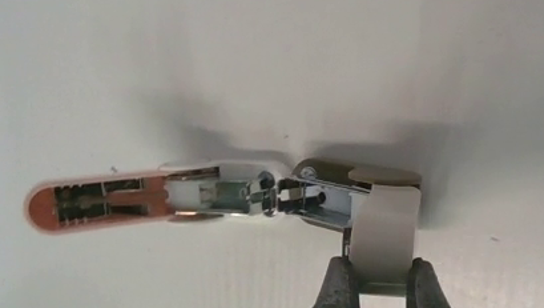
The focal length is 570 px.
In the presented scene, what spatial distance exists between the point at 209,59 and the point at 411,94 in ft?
0.35

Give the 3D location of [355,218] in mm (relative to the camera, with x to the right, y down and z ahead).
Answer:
(22, 17, 150)

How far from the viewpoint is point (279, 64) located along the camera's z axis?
24.8 centimetres

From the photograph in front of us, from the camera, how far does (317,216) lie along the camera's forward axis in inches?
8.63

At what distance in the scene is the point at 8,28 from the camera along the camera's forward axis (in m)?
0.39

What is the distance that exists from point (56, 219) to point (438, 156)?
0.16m

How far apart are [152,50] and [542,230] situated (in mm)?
205

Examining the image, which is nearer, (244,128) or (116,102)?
(244,128)

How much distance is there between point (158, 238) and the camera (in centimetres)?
31.8

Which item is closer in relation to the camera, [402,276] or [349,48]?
[402,276]

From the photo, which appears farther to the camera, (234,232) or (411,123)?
(234,232)

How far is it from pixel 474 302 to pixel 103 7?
23.7 centimetres

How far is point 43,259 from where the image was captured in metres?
0.40

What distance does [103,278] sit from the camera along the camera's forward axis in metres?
0.36

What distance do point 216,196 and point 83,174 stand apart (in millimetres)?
125

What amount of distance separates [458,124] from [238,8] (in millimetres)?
113

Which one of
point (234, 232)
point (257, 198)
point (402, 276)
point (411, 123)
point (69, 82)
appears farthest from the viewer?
point (69, 82)

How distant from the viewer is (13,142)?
401 millimetres

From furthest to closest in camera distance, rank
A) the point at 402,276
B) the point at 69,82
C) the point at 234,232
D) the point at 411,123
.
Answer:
the point at 69,82 → the point at 234,232 → the point at 411,123 → the point at 402,276

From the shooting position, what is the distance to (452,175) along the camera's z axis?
0.20m

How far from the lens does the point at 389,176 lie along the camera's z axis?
8.04 inches

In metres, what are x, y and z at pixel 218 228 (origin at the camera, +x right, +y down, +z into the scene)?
(-0.025, 0.036, 0.286)

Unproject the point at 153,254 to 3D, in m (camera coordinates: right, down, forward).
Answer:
(-0.062, 0.054, 0.323)
